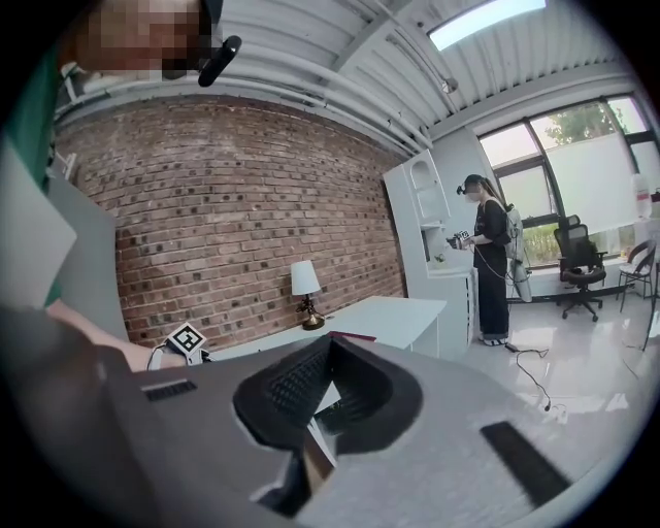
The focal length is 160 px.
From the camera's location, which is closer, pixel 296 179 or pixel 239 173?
pixel 239 173

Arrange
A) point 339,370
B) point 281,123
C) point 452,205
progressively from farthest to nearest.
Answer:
point 452,205, point 281,123, point 339,370

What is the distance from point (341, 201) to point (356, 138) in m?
0.928

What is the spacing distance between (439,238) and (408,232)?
69.6 cm

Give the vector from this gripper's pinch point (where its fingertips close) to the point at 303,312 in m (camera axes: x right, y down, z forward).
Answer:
(-0.178, 0.287, 0.835)

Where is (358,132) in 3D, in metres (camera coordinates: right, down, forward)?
(0.299, -1.496, 1.521)

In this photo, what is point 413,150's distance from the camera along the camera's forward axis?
1.947 m

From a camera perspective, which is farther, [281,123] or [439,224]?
[439,224]

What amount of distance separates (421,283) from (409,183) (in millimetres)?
966

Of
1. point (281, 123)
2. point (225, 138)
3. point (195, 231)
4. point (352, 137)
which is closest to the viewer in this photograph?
point (195, 231)

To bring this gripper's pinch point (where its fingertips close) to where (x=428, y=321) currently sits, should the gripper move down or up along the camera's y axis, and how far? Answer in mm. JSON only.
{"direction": "down", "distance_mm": 232}

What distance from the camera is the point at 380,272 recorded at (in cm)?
138.4

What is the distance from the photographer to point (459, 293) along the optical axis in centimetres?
109.2

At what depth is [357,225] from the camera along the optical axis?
129.1cm

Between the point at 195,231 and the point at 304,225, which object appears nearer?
the point at 195,231

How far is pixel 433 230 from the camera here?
5.815 feet

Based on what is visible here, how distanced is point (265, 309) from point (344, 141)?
1.663 m

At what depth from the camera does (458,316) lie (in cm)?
110.7

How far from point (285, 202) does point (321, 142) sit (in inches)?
28.78

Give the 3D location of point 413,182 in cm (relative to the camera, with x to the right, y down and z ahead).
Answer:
(74.9, -72.4, 127.3)

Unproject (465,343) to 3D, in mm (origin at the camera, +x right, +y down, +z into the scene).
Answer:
(1204, 770, 1049)

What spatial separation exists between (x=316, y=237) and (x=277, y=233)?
26.4 cm

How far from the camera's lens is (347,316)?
3.028 feet

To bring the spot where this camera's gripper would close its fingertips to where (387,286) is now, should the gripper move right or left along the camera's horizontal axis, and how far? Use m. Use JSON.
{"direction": "right", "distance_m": 0.524}

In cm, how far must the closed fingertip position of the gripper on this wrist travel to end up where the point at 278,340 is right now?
77.1

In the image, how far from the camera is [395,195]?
1442 millimetres

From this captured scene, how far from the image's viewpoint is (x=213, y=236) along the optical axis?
0.706 meters
